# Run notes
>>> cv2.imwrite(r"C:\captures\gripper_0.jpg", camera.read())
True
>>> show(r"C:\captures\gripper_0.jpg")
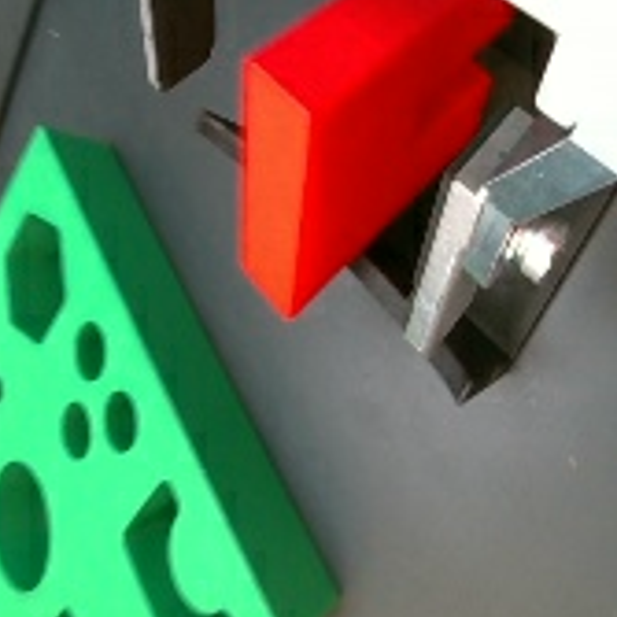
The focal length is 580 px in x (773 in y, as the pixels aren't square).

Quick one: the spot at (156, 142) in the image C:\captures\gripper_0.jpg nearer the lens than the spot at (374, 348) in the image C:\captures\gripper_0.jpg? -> Nope.
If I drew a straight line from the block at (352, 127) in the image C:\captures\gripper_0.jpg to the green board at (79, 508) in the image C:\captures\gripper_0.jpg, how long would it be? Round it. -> 0.21 meters.
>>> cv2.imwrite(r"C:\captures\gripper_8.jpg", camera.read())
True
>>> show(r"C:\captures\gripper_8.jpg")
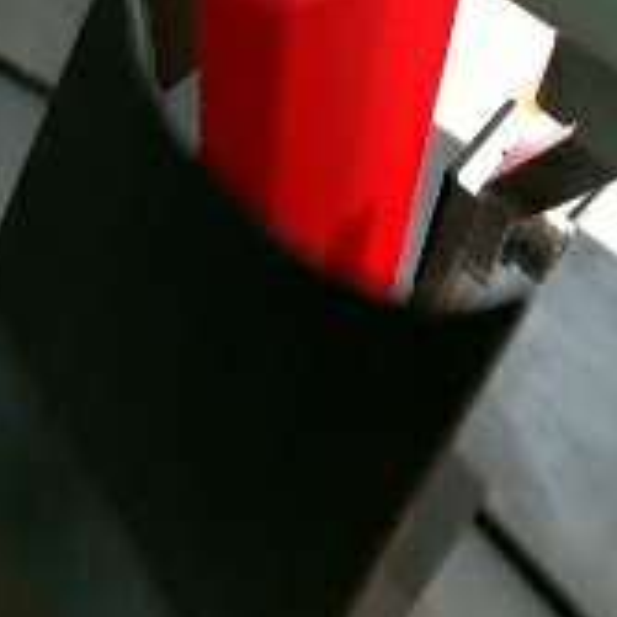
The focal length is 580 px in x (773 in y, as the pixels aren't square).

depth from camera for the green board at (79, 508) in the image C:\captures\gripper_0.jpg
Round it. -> 0.28 meters.
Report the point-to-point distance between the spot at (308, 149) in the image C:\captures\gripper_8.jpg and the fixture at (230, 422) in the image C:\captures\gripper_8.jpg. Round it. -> 0.05 meters.
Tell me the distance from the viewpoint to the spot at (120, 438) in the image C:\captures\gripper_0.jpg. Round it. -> 0.27 meters.
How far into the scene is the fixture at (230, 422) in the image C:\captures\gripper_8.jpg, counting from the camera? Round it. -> 0.11 meters.
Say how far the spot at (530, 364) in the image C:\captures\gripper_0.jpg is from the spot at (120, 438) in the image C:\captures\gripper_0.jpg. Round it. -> 0.18 meters.
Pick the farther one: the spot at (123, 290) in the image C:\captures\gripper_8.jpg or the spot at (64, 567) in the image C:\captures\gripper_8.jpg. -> The spot at (123, 290) in the image C:\captures\gripper_8.jpg.
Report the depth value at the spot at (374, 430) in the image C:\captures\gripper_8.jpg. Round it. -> 0.10 meters.
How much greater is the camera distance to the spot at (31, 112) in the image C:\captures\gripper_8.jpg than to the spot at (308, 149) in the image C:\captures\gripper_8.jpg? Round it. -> 0.20 meters.
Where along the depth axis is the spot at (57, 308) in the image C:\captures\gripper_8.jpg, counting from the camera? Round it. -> 0.14 meters.
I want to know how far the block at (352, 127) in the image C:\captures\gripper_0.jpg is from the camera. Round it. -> 0.15 meters.
